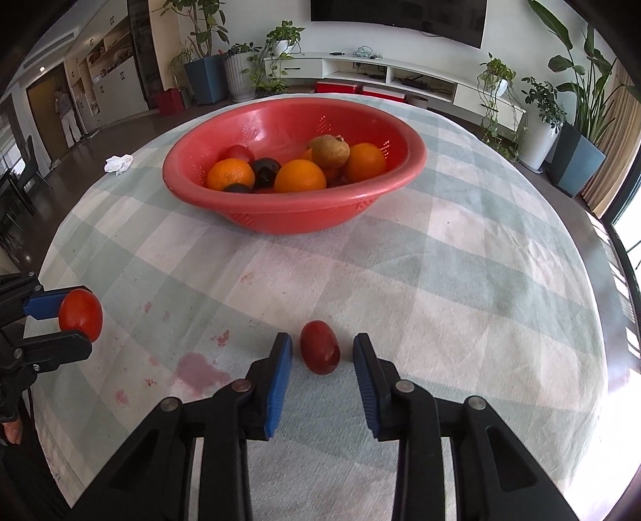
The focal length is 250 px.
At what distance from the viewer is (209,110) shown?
67.72 inches

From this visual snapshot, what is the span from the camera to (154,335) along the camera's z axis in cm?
12.9

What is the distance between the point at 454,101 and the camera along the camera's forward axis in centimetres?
118.0

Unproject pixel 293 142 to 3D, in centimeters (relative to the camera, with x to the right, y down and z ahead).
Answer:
(-3.0, -14.4, 23.1)

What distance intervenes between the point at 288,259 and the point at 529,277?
0.197 m

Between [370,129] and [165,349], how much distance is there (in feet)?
0.791

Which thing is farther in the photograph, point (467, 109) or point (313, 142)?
point (467, 109)

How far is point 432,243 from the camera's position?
16.8 centimetres

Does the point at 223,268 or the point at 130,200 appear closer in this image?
the point at 223,268

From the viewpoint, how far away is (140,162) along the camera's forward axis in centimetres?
25.7

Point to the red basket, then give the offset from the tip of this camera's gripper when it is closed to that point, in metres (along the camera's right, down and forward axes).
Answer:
(297, 219), offset (-0.015, -0.069, 0.004)

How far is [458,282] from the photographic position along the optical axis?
0.148 m

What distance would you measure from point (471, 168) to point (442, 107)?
198.9cm

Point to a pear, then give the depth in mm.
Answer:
(331,150), 154 mm

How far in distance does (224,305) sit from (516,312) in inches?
7.80

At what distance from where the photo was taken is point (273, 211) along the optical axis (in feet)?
0.343

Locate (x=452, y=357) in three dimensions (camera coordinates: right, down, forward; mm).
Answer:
(75, 45, 121)

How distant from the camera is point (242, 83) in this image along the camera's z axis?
1569 mm

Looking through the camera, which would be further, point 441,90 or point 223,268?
point 441,90
